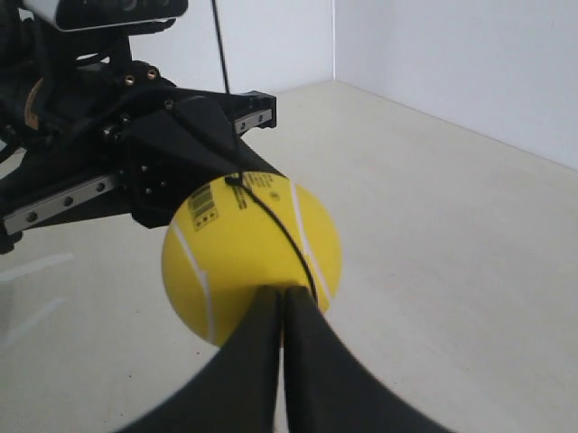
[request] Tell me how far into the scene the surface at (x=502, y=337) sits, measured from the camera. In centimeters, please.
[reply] 33.9
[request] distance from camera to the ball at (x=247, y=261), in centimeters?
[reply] 11.6
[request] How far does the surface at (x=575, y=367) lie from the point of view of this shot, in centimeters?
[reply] 31.0
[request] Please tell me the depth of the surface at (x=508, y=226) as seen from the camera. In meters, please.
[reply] 0.463
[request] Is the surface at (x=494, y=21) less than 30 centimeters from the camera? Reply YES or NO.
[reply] NO
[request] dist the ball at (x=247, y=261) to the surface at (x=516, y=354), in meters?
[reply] 0.290
